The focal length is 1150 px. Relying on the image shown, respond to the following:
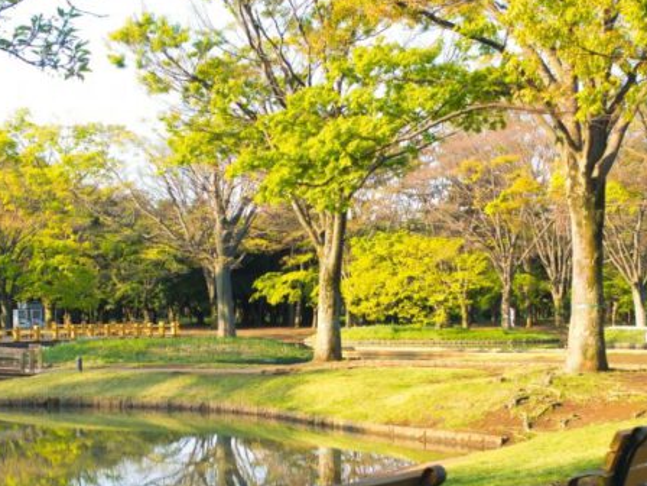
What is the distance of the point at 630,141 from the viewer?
123ft

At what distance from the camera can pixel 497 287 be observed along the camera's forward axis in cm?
5244

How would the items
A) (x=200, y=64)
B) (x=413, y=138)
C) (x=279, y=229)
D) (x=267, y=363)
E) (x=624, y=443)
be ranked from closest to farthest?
(x=624, y=443) < (x=413, y=138) < (x=200, y=64) < (x=267, y=363) < (x=279, y=229)

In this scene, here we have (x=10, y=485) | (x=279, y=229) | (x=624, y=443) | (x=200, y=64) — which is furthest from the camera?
(x=279, y=229)

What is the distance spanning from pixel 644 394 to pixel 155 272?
35.2 m

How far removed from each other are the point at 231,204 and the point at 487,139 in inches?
354

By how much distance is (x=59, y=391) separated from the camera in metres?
31.9

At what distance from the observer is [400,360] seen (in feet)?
104

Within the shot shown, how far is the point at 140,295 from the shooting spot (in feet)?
208

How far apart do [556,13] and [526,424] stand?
278 inches

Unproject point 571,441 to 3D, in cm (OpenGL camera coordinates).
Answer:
(332, -267, -1534)

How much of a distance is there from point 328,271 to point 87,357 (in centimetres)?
1061

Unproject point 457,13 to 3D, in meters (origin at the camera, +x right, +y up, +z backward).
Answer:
(2.28, 3.89, -20.23)

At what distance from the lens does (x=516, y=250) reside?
45.1 metres

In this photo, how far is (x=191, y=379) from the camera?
30468 millimetres

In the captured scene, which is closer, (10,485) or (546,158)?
(10,485)

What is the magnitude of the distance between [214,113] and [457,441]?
12.4 meters

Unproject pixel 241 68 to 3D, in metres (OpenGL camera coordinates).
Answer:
(-2.07, 4.37, -29.51)

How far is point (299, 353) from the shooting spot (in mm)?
38161

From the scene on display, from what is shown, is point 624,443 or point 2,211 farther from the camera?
point 2,211

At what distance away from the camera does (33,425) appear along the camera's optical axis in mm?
26570

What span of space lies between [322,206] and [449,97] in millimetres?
2747

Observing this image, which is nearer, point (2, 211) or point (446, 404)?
point (446, 404)
